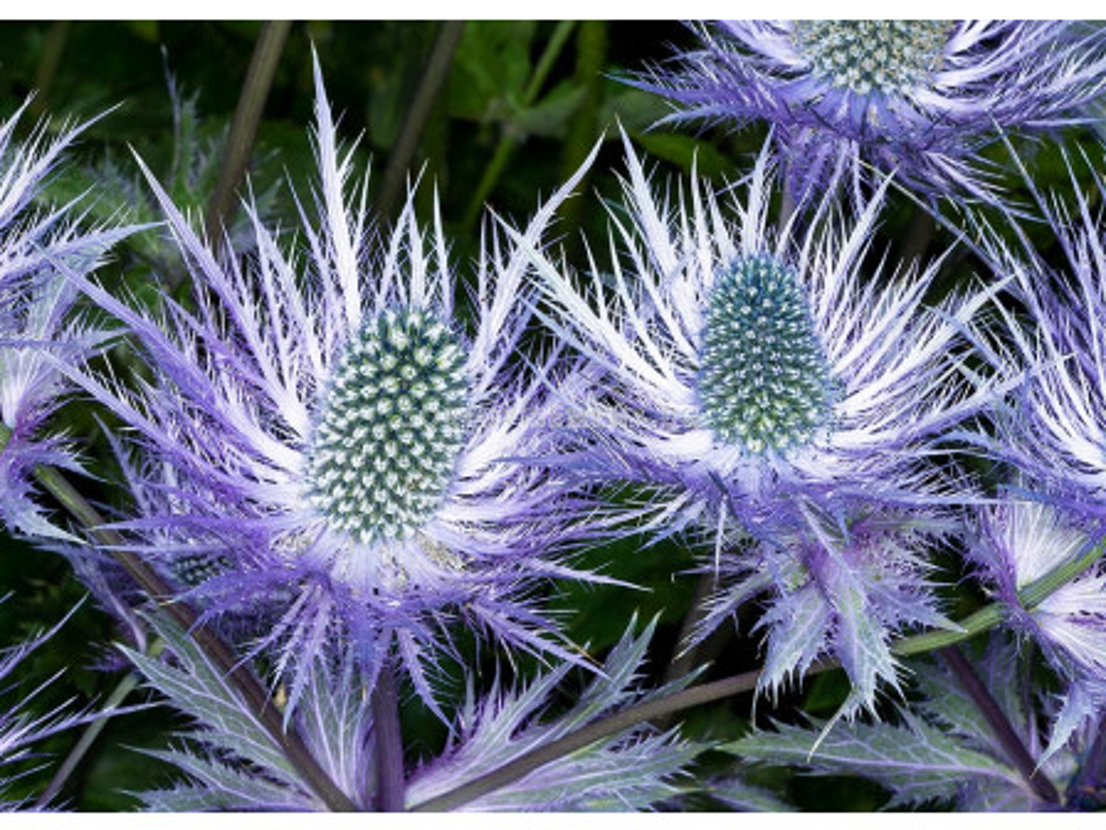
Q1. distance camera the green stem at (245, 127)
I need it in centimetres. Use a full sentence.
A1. The camera is separated from the green stem at (245, 127) by 36.1 cm.

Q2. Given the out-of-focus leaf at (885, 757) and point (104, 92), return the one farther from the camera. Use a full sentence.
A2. Of the out-of-focus leaf at (885, 757) and point (104, 92), the more remote from the camera is point (104, 92).

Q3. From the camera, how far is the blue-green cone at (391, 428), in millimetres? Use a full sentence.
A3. From where the picture was taken, the blue-green cone at (391, 428) is about 312 mm away.

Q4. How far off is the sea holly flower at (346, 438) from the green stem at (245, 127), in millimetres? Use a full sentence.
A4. The green stem at (245, 127) and the sea holly flower at (346, 438) are 73 mm apart.

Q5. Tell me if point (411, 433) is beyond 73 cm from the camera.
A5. No

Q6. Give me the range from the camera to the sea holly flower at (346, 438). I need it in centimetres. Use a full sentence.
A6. Relative to the camera, the sea holly flower at (346, 438) sits at a depth of 31.4 cm.

